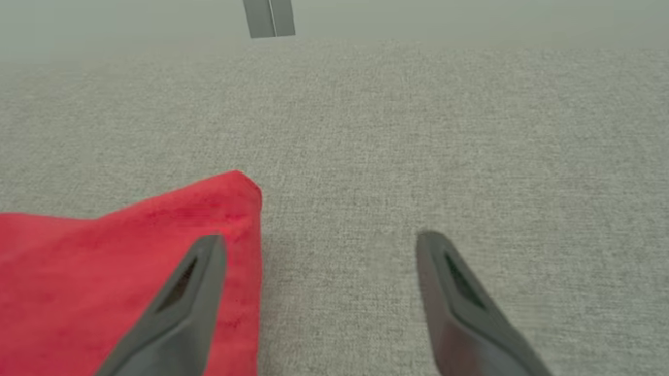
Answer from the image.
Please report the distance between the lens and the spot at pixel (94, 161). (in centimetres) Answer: ~28.0 cm
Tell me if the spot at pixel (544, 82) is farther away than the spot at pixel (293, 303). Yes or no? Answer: Yes
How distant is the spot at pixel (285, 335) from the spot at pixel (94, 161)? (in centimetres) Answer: ~17.4 cm
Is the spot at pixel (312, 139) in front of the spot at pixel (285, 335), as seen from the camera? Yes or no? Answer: No
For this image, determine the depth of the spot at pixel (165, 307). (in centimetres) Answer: ~8.5 cm
